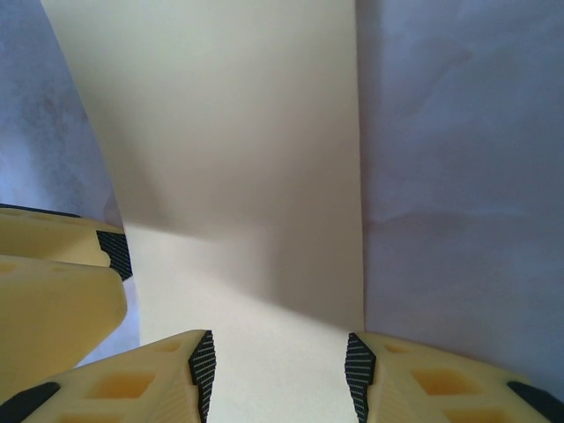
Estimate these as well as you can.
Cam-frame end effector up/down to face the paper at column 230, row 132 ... up
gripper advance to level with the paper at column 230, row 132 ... 1.1 inches
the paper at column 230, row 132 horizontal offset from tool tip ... left by 0.6 inches
